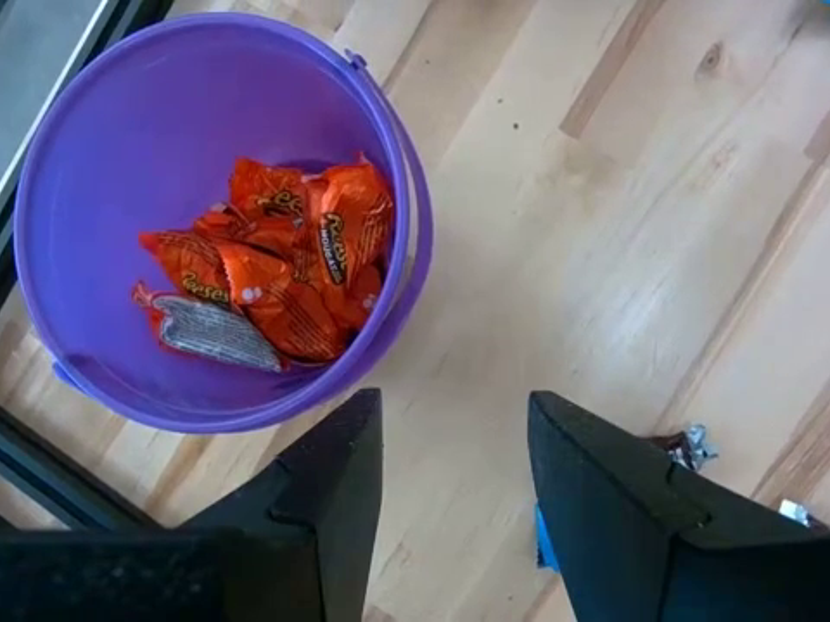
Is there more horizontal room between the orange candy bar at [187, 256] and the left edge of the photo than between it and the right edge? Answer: no
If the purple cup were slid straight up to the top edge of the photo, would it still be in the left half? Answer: yes
